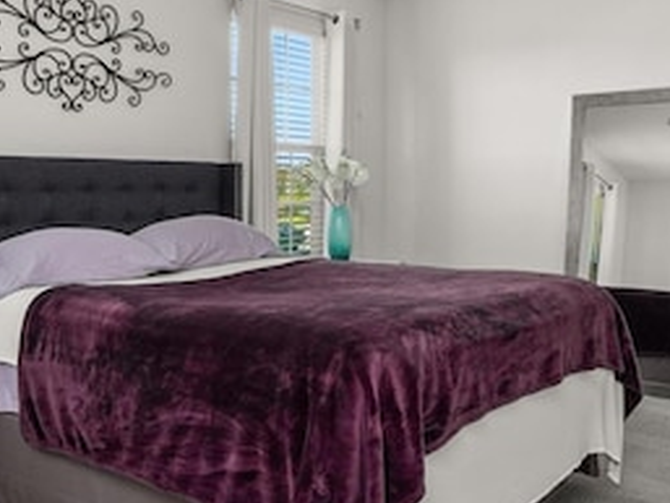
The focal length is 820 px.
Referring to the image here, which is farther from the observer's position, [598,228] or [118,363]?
[598,228]

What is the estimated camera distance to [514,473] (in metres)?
2.57

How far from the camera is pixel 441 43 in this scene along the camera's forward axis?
222 inches

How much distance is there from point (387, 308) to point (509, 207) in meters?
3.25

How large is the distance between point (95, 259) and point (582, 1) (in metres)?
3.45

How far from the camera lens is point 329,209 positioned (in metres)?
5.25

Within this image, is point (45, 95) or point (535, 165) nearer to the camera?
point (45, 95)

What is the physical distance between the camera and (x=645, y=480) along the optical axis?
3328mm

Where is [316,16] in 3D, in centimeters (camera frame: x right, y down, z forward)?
(-12, -155, 533)

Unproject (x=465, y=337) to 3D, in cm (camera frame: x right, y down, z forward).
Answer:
(37, 24, 229)

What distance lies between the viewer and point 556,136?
516cm

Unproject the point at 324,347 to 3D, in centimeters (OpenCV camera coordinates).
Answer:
(-2, 22, 195)

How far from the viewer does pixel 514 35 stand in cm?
530

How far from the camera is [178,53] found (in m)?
4.41

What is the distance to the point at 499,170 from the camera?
5.43 meters

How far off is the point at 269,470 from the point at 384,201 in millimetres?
4164

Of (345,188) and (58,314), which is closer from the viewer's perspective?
(58,314)

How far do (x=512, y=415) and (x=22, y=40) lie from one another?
2702 mm

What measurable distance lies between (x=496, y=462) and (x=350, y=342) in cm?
80

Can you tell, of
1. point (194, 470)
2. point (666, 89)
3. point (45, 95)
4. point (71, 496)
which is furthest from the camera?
point (666, 89)

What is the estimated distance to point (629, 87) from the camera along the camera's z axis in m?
4.86

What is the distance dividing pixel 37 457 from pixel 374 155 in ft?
12.3

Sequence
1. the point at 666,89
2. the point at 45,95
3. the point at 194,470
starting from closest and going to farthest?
the point at 194,470 → the point at 45,95 → the point at 666,89
